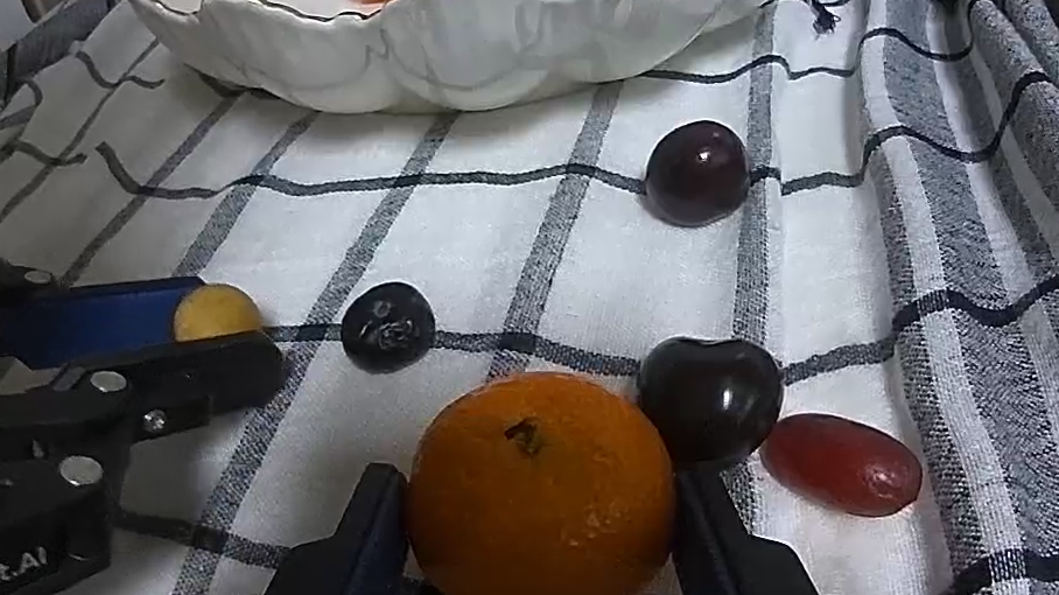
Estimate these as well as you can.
1. Moving the large orange at (538, 502) and the small yellow fruit at (208, 312) only sideways so that one eclipses the other as seen from the camera, which does the eclipsing, the large orange at (538, 502) or the small yellow fruit at (208, 312)?
the large orange
2. If this photo were rotated a full 360 degrees, would the large orange at (538, 502) end up to the right or left of the small yellow fruit at (208, 312)?
right
3. After turning the picture upside down, would the small yellow fruit at (208, 312) end up nearer the bottom edge than the dark fruit at (693, 175)?
no
4. If a detector's box for the small yellow fruit at (208, 312) landed squarely on the large orange at (538, 502), is the box displaced to the right or left of where it belongs?
right
5. Would the large orange at (538, 502) lead if the small yellow fruit at (208, 312) and the large orange at (538, 502) got reeled in toward the camera together?
yes
6. A curtain is lowered over the photo from its top edge. Which of the large orange at (538, 502) or the small yellow fruit at (208, 312) gets covered first?
the small yellow fruit
